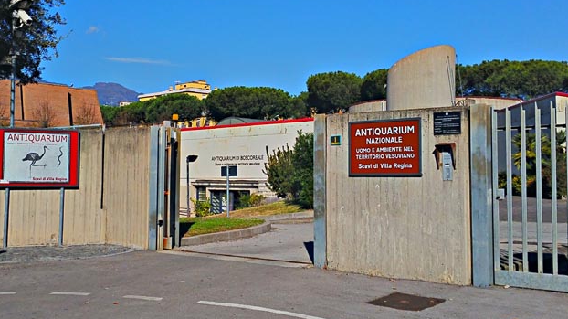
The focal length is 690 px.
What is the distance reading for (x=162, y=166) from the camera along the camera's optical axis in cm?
1503

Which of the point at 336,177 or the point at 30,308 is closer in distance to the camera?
the point at 30,308

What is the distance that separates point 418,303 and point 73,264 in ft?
22.5

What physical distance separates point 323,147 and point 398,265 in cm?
251

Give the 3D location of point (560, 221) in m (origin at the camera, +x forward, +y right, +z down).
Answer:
(22.73, 8.72, 1.94)

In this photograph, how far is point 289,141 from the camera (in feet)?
156

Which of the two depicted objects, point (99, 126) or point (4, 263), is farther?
point (99, 126)

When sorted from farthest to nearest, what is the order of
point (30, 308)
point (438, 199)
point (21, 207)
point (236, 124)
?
point (236, 124)
point (21, 207)
point (438, 199)
point (30, 308)

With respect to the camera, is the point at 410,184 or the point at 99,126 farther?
the point at 99,126

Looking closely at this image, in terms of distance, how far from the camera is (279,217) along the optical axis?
27687 millimetres

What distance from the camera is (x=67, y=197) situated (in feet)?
52.4

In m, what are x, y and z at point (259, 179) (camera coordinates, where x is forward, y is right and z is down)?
(50.43, -1.79, 1.46)

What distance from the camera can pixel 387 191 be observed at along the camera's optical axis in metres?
11.8

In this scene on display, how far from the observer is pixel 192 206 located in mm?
51393

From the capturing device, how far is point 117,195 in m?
16.0

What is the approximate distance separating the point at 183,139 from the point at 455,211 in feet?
155

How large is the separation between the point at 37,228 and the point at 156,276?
5.31 m

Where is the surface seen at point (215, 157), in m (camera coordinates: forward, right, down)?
(54.26, -5.40, -0.14)

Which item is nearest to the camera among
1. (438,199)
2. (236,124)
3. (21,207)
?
(438,199)

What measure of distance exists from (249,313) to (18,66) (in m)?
14.9

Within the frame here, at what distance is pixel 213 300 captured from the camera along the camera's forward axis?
32.0 feet

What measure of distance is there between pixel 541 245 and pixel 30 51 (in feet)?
52.6

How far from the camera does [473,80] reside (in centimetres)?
6862
